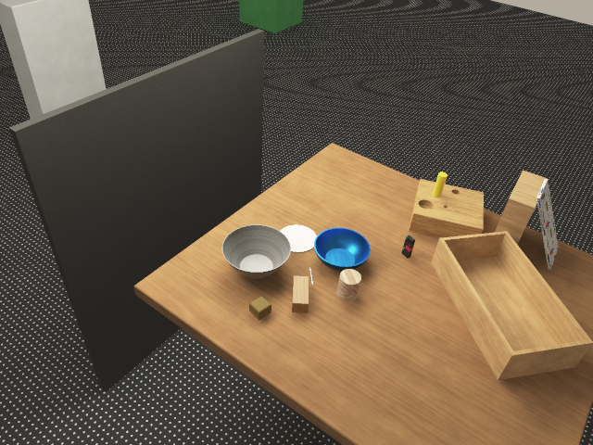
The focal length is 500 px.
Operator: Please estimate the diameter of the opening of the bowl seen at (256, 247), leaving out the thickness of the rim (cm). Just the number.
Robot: 13
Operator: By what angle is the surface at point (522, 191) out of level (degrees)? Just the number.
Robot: 0
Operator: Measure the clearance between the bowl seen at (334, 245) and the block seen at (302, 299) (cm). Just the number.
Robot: 5
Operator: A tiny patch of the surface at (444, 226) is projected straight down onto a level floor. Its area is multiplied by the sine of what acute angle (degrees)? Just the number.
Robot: 0
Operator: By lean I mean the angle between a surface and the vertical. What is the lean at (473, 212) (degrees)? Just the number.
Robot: 90
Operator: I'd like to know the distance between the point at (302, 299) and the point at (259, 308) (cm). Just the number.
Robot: 8
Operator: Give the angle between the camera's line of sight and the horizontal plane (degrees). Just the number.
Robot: 41
